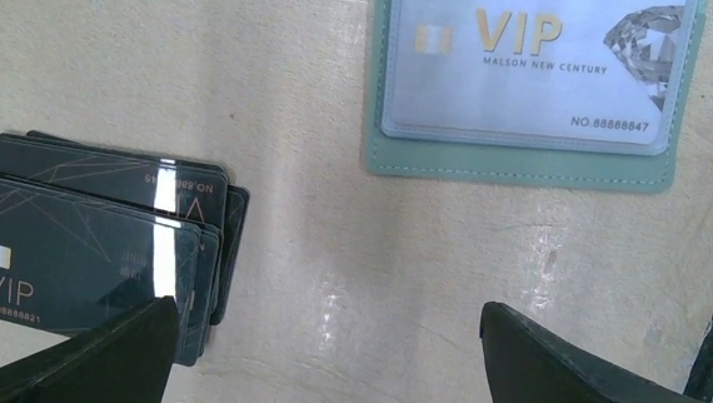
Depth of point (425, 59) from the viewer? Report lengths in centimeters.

17.0 cm

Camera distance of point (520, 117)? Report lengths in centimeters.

17.3 cm

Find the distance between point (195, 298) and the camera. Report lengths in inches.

7.7 in

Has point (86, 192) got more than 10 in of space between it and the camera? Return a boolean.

false

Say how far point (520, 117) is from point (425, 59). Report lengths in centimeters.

3.6 cm

